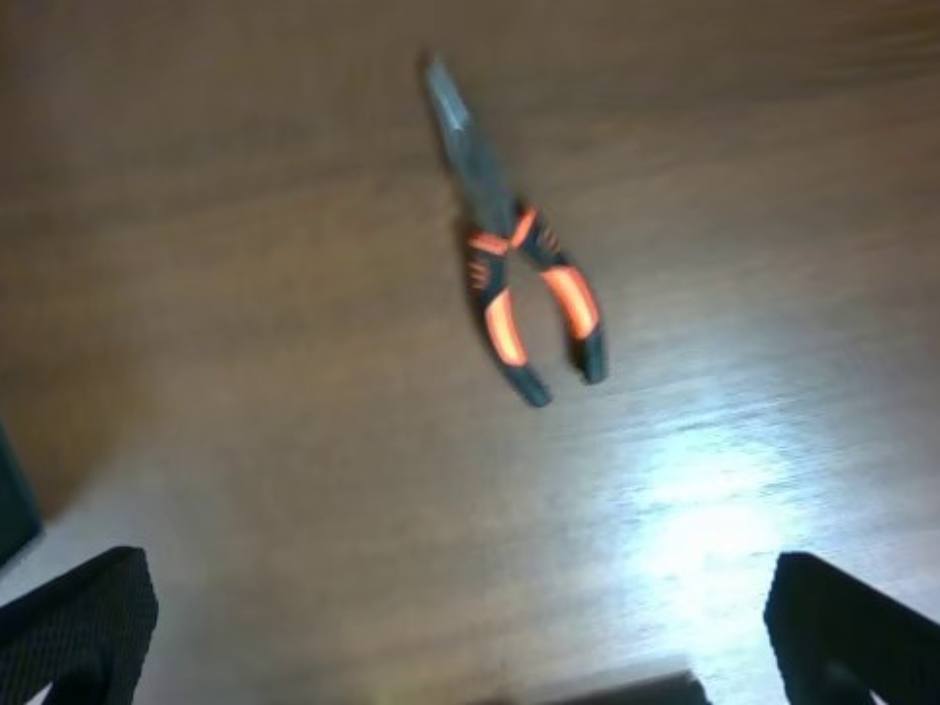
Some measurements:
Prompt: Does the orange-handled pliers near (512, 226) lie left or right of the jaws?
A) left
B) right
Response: B

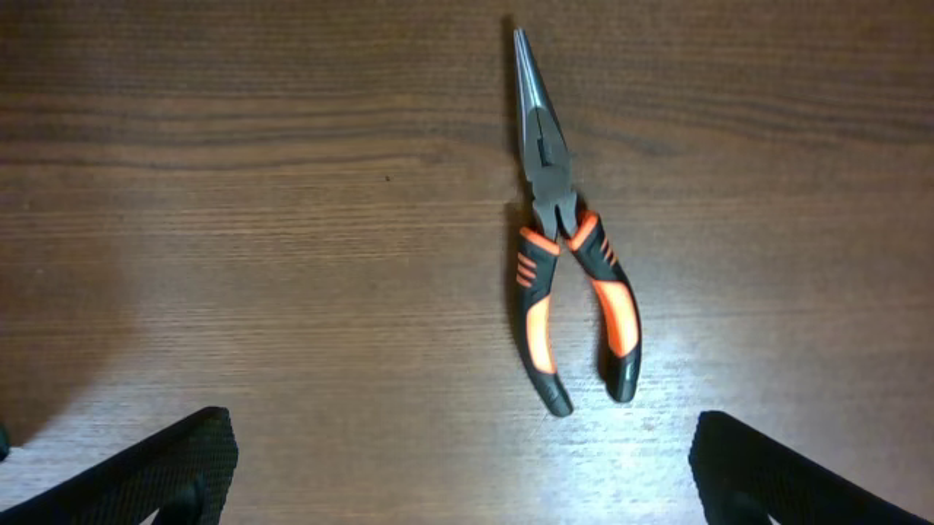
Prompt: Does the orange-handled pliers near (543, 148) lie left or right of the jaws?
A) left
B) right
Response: B

